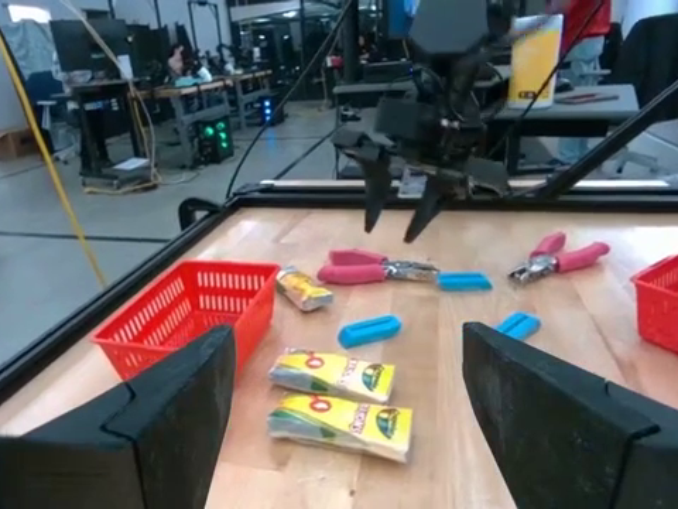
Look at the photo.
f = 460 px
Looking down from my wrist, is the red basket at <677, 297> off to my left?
nope

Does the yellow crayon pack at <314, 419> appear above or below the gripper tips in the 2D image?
below

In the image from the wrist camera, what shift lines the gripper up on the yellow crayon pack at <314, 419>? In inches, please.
0.1 left; 5.8 down

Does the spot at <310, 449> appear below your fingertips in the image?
yep

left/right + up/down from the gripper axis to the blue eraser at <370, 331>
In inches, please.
2.0 right; 5.8 down

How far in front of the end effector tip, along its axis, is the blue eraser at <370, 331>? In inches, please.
10.7

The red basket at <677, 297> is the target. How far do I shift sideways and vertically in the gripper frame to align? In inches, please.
10.7 right; 3.5 down

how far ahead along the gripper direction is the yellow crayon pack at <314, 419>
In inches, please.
6.0

